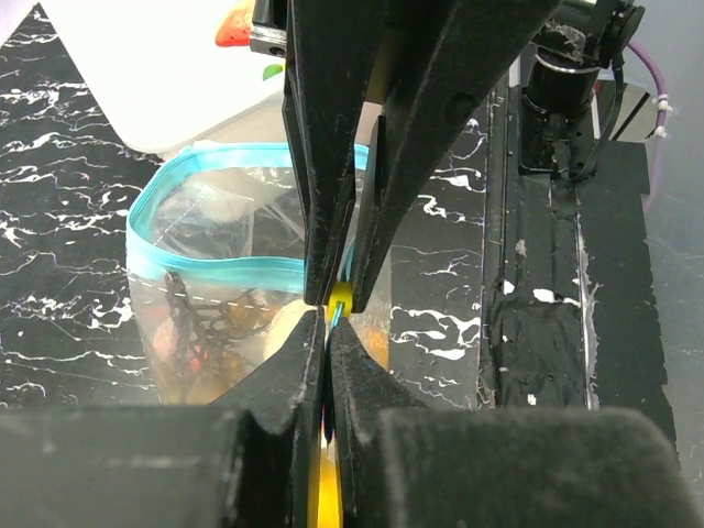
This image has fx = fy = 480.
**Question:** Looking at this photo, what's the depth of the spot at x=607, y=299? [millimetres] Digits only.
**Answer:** 390

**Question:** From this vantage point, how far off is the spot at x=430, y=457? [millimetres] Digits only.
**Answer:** 32

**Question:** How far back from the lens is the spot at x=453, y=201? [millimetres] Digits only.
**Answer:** 456

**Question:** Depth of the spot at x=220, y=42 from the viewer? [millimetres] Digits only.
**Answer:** 616

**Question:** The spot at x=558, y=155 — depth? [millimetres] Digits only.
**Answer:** 460

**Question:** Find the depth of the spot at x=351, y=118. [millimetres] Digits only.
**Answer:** 121

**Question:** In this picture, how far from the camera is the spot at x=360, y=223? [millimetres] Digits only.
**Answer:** 155

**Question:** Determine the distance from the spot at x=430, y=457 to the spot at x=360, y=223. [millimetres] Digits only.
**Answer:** 125

